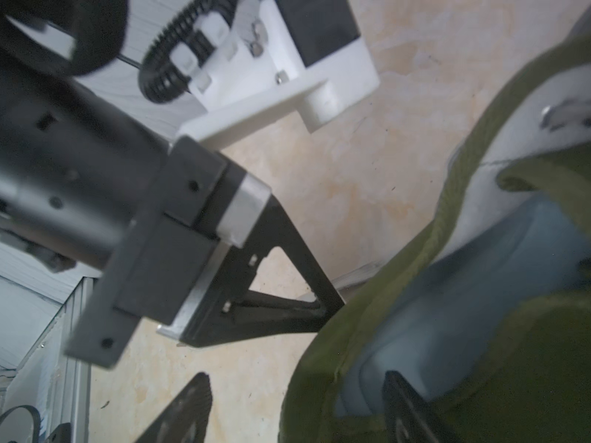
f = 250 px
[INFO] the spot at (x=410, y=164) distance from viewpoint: 6.6 inches.
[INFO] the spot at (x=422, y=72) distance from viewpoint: 7.3 inches.
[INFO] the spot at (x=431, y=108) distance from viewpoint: 6.8 inches.
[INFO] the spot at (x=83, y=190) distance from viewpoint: 3.0 inches.
